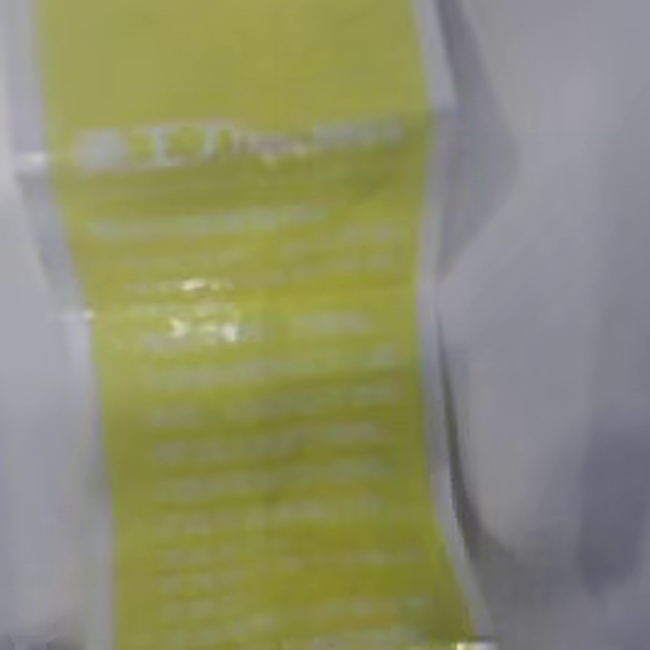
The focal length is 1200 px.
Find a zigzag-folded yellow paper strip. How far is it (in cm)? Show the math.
Position in the image: (265, 458)
Opposite edges: (99, 382), (419, 347)
Apparent size = √((419 − 99)² + (382 − 347)²) = 322 px
Real size ≈ 3.3 cm
Distance = focal length × real size ÷ apparent size = 1200 × 3.3 ÷ 322 = 12.3 cm
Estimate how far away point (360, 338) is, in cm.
12.2
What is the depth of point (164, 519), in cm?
12.0
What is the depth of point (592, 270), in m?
0.126
